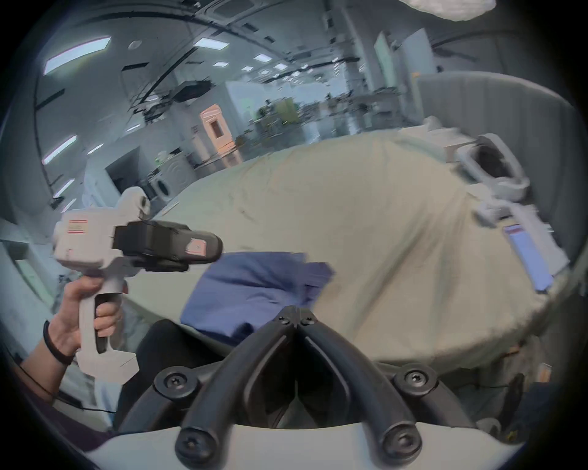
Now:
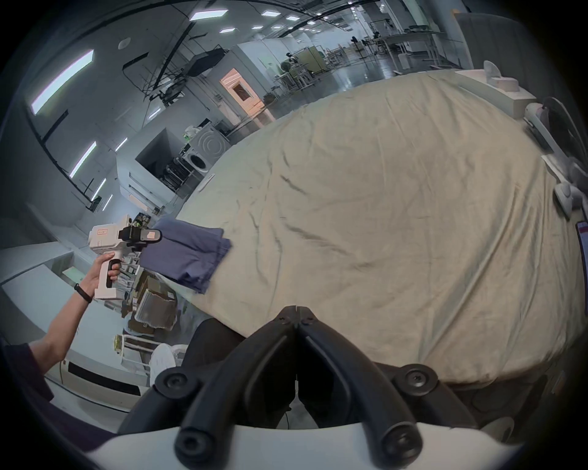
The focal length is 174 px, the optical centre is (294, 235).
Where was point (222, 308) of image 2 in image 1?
[173, 312]
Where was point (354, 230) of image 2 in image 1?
[291, 248]
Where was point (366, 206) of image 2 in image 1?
[303, 231]
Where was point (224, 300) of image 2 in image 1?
[176, 305]
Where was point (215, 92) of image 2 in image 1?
[193, 123]
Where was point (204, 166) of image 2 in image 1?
[168, 194]
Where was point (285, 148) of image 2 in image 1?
[246, 187]
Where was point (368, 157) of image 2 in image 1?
[311, 197]
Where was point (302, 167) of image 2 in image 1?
[257, 203]
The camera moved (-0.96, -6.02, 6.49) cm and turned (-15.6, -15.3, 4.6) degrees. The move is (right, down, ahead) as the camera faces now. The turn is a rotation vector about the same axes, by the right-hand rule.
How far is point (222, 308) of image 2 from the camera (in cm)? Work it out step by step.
In image 1: (173, 312)
Lens distortion: too large to triangulate
Depth ≈ 31.9 cm
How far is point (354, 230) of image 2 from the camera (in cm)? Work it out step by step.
In image 1: (291, 248)
Lens distortion: small
Corrected for the turn = (291, 248) rotated by (15.6, 15.3, -4.6) degrees = (338, 198)
Shift in y = 198 - 230 = -32 px
Pixels from centre = 198 - 235 = -37 px
Depth = (focal length × move down - pixels from centre × move ahead) / shift = (174 × (-6.02) - (-37) × 6.49) / (-32) = (-1047.48 - (-240.13)) / (-32) = -807.35 / (-32) = 25.2 cm
